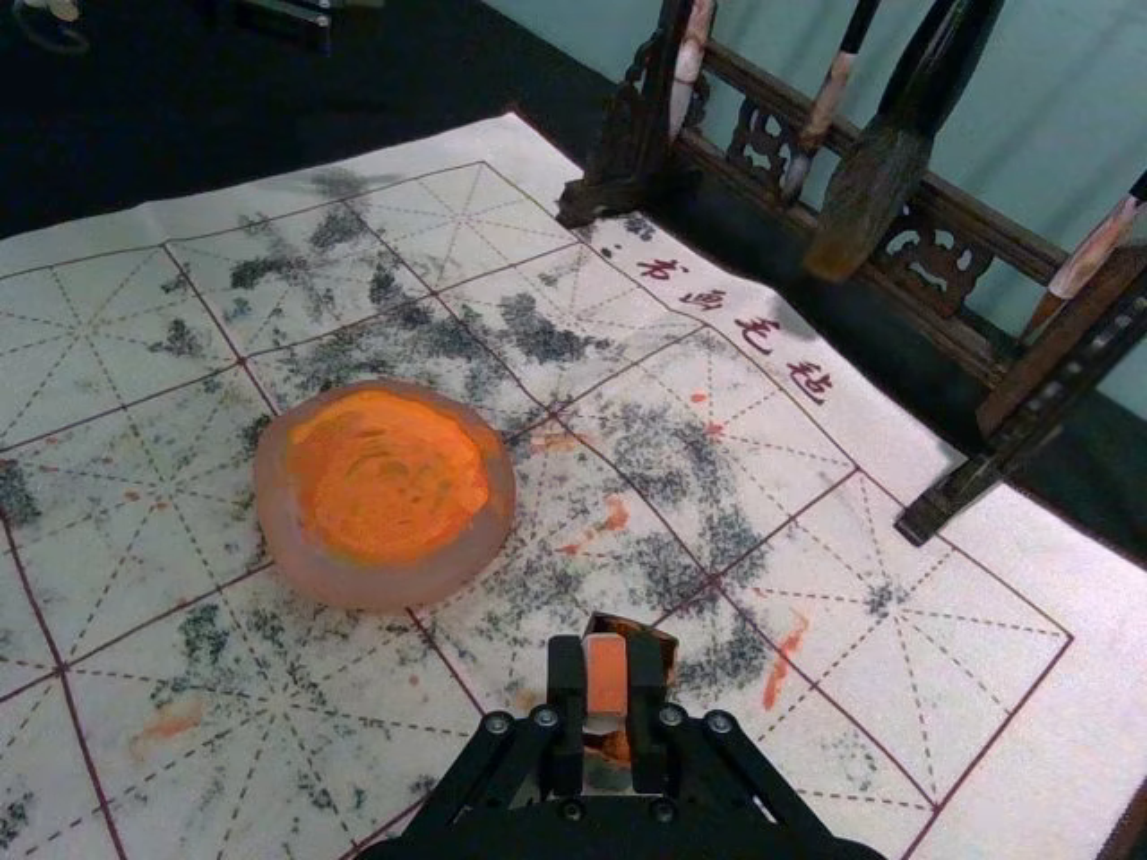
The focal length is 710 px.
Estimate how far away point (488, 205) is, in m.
0.42
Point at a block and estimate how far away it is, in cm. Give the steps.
Pixel: (608, 685)
Opposite edges: (605, 633), (607, 733)
Size in the image = √((607 - 605)² + (733 - 633)²) = 100 px
True size ≈ 2.1 cm
Distance from the camera = focal length × true size / size in the image = 710 × 2.1 / 100 = 14.9 cm
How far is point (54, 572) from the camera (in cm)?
23.9
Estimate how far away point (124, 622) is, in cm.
23.1
